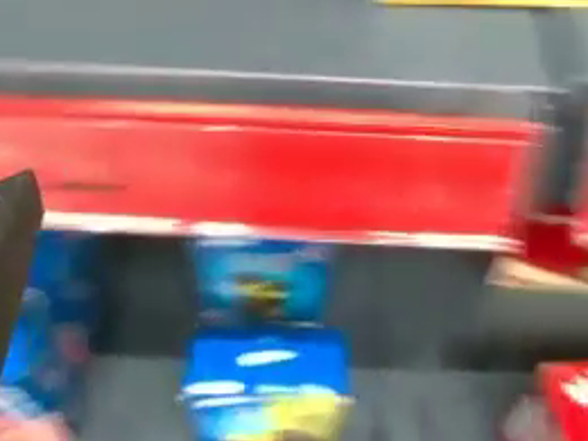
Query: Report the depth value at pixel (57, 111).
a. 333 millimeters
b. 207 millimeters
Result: b
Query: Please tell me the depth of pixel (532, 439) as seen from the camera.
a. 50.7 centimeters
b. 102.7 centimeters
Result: a
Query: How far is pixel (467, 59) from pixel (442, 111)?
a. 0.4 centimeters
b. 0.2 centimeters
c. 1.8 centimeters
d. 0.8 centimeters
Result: c
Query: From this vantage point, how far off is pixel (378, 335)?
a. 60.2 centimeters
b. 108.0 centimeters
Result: a
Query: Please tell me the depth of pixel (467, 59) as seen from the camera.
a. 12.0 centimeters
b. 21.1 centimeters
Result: b
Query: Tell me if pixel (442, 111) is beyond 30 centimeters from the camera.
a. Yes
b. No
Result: b
